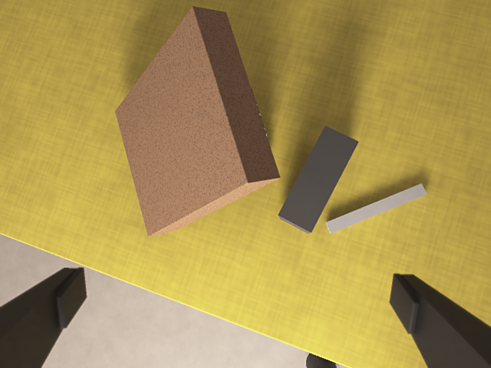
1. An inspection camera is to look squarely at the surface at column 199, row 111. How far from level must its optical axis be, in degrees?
44°.
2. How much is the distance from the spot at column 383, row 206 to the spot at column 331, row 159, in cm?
11.5 cm.
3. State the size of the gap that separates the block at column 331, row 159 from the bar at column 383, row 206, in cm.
1.2 cm.
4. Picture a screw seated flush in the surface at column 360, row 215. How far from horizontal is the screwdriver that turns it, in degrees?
90°.
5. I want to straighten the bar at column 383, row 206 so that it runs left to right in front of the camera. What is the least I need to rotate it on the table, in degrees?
22°.
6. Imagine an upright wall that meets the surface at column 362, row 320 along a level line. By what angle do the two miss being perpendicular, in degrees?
0°.
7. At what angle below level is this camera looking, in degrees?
80°.
